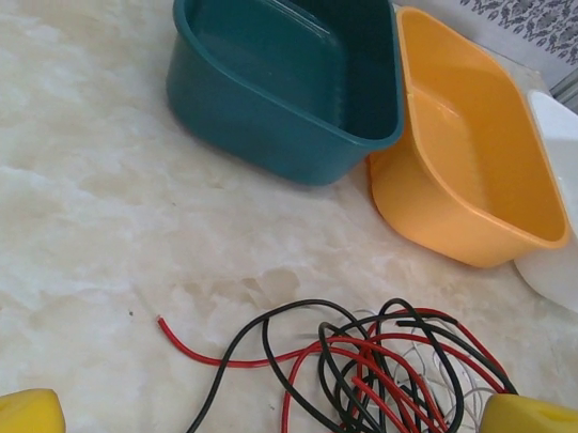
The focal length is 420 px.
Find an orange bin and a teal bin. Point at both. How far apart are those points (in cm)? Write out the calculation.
Orange bin: pixel (502, 202), depth: about 39.3 cm
Teal bin: pixel (289, 84), depth: about 35.5 cm
Difference in the image plane: about 22.4 cm
Depth difference = 39.3 - 35.5 = 3.8 cm
Distance = sqrt(difference in the image plane^2 + depth difference^2) = sqrt(22.4^2 + 3.8^2) = 22.7 cm
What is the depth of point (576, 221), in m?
0.49
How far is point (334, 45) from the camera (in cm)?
41.3
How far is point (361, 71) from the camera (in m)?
0.37
